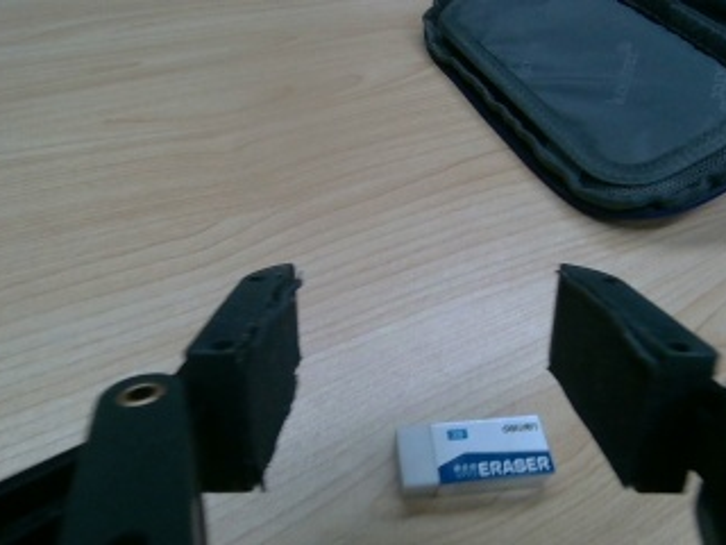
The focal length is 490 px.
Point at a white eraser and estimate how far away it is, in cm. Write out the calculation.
Location: (491, 450)
Edges: (401, 460), (548, 448)
Size in pixels = √((548 - 401)² + (460 - 448)²) = 147 px
Real size ≈ 4.2 cm
Depth = focal length · real size / size in pixels = 490 · 4.2 / 147 = 14.0 cm
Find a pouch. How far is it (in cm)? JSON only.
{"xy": [647, 96], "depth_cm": 25.9}
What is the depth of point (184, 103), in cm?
26.4
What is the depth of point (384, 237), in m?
0.206
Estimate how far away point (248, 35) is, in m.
0.323
